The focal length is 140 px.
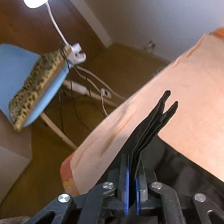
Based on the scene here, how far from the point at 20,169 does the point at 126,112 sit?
1.215 m

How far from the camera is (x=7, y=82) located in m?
0.619

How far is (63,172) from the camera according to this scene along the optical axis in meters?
0.282

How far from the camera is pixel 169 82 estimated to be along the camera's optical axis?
0.264 metres

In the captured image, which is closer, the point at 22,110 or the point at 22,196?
the point at 22,110

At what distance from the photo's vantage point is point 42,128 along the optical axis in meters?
1.126

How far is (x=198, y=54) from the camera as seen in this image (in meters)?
0.266

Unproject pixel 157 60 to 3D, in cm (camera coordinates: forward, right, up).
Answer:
(87.4, 29.3, 34.7)

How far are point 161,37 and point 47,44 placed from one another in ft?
2.832

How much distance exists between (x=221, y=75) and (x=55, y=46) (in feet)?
3.813

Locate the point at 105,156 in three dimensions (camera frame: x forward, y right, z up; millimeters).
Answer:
(246, -13, -78)

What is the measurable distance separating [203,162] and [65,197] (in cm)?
17.4

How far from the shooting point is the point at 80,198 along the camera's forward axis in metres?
0.070

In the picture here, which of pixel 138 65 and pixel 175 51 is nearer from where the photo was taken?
pixel 175 51

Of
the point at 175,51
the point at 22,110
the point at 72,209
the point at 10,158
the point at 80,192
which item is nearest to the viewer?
the point at 72,209

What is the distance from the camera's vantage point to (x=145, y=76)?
859 mm

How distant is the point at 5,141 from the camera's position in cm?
88.3
